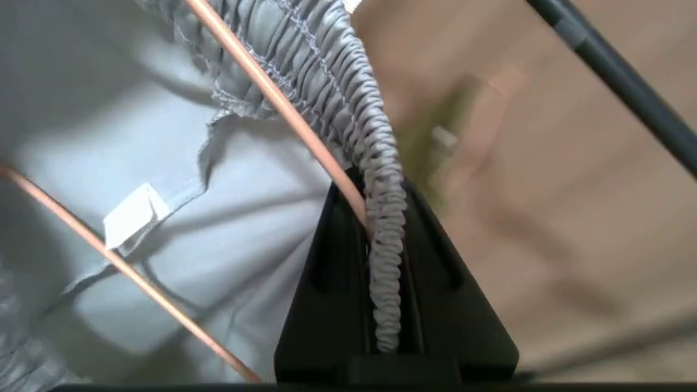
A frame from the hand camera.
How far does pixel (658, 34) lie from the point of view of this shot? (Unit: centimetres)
The estimated depth of pixel (658, 34) from the camera is 47.6 cm.
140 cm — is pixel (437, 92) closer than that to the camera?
yes
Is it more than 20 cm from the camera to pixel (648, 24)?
yes
